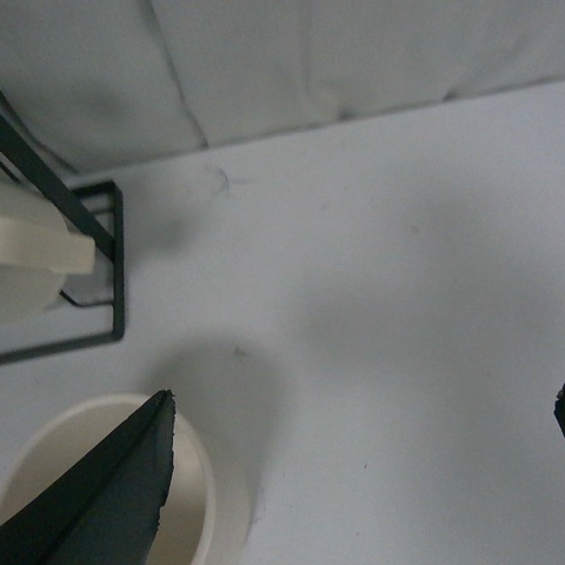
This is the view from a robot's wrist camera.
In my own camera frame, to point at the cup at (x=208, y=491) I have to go down.
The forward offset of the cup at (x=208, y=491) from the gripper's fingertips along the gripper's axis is 1.6 in.
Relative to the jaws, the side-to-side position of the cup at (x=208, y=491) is 1.8 in to the left.
